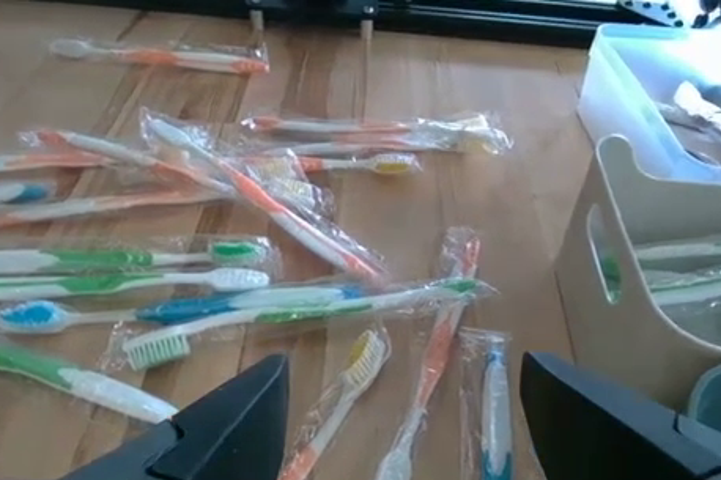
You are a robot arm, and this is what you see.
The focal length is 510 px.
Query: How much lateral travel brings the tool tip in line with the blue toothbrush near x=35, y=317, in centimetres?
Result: 17.4 centimetres left.
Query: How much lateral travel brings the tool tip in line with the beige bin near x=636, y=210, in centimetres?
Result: 15.0 centimetres right.
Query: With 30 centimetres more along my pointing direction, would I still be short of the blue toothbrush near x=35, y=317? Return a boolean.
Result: False
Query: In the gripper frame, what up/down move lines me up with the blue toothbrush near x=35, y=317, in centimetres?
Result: 4.8 centimetres down.
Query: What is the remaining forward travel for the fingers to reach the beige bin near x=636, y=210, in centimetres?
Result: Roughly 20.3 centimetres.
